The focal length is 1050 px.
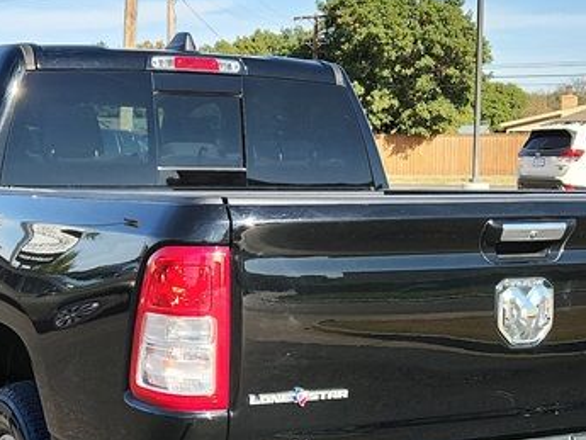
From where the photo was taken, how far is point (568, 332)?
3.04 m

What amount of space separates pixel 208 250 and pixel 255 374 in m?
0.33

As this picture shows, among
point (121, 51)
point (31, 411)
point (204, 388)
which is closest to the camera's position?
point (204, 388)

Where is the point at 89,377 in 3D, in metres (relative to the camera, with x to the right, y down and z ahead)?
(-0.55, 0.42, 2.78)

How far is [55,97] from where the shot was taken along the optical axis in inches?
169

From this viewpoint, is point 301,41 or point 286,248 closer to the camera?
point 286,248

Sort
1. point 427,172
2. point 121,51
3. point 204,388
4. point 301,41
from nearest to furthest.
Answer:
point 204,388 < point 121,51 < point 427,172 < point 301,41

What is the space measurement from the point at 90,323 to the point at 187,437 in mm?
457

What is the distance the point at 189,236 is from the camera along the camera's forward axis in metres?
2.54

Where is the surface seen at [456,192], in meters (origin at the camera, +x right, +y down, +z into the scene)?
(0.52, -0.09, 3.41)

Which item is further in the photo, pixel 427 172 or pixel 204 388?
pixel 427 172

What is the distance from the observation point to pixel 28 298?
124 inches

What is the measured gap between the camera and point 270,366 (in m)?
2.60

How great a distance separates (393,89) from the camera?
168 ft

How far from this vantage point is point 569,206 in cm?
306

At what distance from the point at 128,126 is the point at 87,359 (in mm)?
1879

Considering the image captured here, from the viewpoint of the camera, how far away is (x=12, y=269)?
3.27 meters

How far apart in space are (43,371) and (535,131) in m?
20.8

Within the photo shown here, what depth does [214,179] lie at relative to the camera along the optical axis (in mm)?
4647

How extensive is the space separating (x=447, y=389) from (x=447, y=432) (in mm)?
127

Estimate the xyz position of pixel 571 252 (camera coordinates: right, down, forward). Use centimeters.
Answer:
(79, 9, 303)

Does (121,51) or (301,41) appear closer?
(121,51)

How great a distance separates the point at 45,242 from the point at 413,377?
117 centimetres
